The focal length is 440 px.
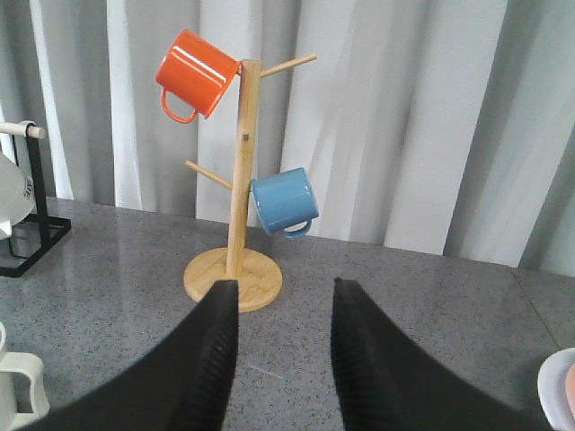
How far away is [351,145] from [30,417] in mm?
505

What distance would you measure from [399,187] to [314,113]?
177 millimetres

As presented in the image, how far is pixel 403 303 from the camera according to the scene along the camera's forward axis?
60.4 cm

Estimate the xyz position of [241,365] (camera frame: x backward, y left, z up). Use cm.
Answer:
(-47.7, 4.6, -17.2)

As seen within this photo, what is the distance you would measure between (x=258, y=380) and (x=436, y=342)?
0.227 meters

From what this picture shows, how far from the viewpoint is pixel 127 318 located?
0.520 m

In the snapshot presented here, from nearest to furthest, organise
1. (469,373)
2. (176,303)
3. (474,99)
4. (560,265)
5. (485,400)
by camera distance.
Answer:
(485,400) < (469,373) < (176,303) < (474,99) < (560,265)

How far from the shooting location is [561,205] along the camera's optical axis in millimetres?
696

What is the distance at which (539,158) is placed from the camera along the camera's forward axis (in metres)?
0.625

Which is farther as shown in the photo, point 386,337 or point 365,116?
point 365,116

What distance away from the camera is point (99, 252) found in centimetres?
62.7

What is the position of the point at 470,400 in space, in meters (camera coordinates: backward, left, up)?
(-0.064, -0.027, -0.028)

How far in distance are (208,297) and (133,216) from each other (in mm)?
667

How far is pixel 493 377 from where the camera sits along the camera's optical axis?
50.3cm

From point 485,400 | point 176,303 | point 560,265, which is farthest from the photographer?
point 560,265

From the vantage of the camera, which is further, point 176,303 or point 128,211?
point 128,211

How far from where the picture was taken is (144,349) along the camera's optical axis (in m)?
0.481

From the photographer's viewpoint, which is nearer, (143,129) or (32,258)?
(32,258)

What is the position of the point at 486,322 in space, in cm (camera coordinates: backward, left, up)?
(-58.9, -26.7, -15.5)

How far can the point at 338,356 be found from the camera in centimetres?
10.5

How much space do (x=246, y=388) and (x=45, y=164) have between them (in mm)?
531

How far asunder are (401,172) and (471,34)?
20.8 centimetres

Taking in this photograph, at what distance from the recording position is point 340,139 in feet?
2.140
